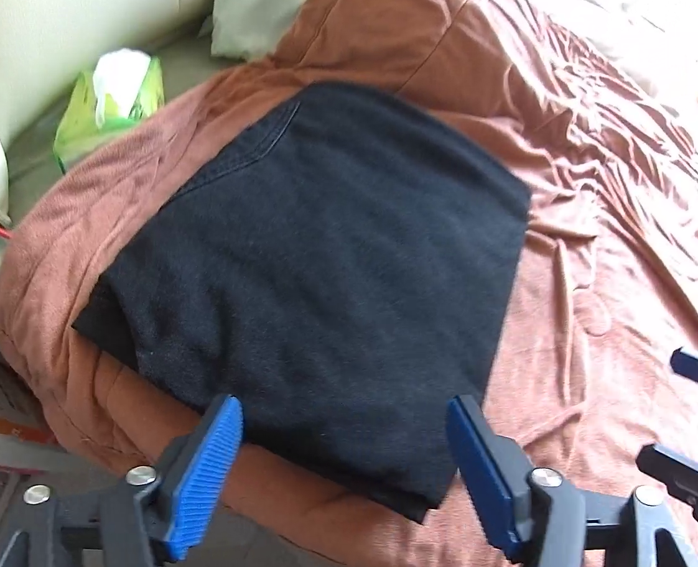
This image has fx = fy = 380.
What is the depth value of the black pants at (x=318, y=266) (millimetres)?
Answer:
233 mm.
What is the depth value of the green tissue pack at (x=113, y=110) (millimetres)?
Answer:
237 mm.
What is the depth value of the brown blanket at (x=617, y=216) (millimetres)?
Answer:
405 mm.
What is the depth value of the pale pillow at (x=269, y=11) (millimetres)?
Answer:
348 mm.
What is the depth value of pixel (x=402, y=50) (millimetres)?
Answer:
347 mm.
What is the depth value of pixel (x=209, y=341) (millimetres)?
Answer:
195 mm.
